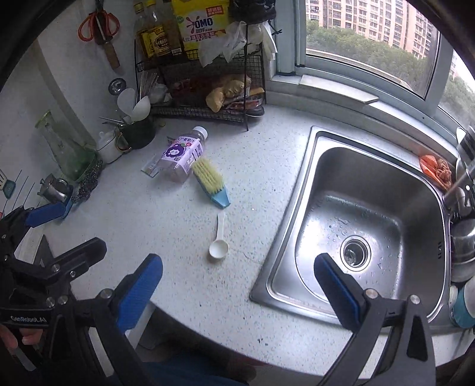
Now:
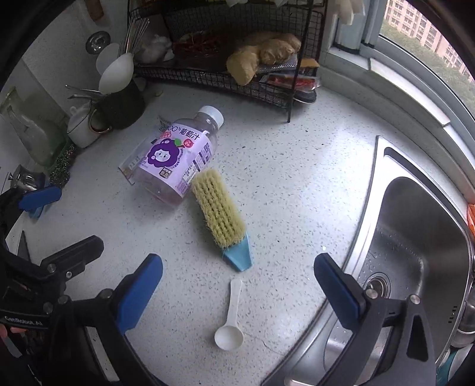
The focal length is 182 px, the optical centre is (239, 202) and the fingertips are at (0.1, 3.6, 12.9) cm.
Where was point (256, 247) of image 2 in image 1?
[232, 195]
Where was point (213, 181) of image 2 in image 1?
[203, 163]
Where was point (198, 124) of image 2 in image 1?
[193, 136]
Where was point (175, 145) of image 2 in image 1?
[181, 146]
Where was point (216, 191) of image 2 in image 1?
[206, 167]
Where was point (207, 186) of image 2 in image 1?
[200, 165]
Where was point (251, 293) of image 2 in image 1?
[231, 220]
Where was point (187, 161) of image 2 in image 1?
[189, 153]
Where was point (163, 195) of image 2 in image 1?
[176, 172]
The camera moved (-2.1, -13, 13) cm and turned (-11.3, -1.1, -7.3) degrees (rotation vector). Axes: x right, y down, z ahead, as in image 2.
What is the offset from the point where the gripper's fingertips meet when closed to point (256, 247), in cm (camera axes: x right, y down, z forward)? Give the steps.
In image 1: (232, 195)
Lens distortion: small
Without the rotation = (232, 195) rotated by (11.3, 1.1, 7.3) degrees = (239, 158)
Disparity in y = 158 - 247 = -89 px
Pixels from centre = 158 - 202 = -44 px
Depth = (focal length × move down - pixels from centre × move ahead) / disparity = (182 × (-13) - (-44) × 13) / (-89) = (-2366 - (-572)) / (-89) = -1794 / (-89) = 20.2 cm
Right of the camera ≈ 1.9 cm
Down from the camera ≈ 5.2 cm
Offset = (right, down, depth) - fingertips = (1.9, 5.2, 20.2) - (0.1, 3.6, 12.9) = (1.8, 1.6, 7.3) cm
Would the fingertips close on that exact spot? no
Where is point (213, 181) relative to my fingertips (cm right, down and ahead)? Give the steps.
In image 1: (203, 163)
Lens distortion: small
Without the rotation = (203, 163) rotated by (11.3, 1.1, 7.3) degrees = (212, 119)
Disparity in y = 119 - 181 = -62 px
Pixels from centre = 119 - 202 = -83 px
Depth = (focal length × move down - pixels from centre × move ahead) / disparity = (182 × (-13) - (-83) × 13) / (-62) = (-2366 - (-1079)) / (-62) = -1287 / (-62) = 20.8 cm
Right of the camera = (x - centre x) × depth / focal length = (213 - 239) × 20.8 / 182 = -3.0 cm
Down from the camera = (y - centre y) × depth / focal length = (181 - 202) × 20.8 / 182 = -2.4 cm
Offset = (right, down, depth) - fingertips = (-3.0, -2.4, 20.8) - (0.1, 3.6, 12.9) = (-3.1, -6.0, 7.9) cm
Would the fingertips close on that exact spot? no
